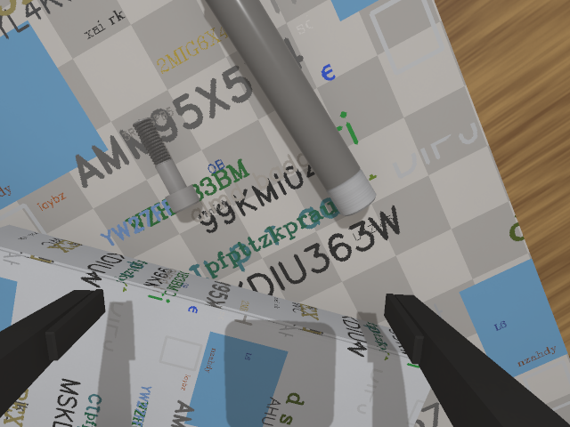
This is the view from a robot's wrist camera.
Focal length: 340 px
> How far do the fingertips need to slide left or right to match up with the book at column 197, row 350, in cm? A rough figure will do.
left: 2
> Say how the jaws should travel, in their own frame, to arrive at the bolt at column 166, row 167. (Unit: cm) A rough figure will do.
left: 3 / up: 4 / forward: 3
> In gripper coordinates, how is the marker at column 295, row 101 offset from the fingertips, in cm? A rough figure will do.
right: 2 / up: 7 / forward: 3
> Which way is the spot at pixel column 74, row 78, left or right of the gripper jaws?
left
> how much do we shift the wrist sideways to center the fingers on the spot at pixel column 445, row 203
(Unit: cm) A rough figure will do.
right: 9
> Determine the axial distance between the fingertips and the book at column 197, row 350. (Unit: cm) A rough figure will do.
2
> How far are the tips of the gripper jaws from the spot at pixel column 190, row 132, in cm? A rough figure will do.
8
